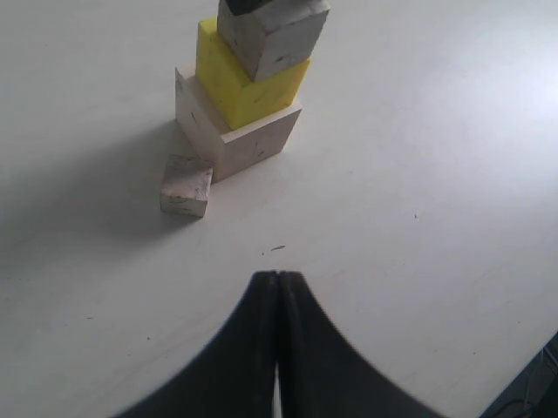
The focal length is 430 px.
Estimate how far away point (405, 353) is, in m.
0.38
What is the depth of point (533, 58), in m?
0.57
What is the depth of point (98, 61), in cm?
43.4
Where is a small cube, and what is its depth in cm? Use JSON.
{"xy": [187, 185], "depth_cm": 35.9}
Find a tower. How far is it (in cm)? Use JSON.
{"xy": [240, 113], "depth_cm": 32.6}
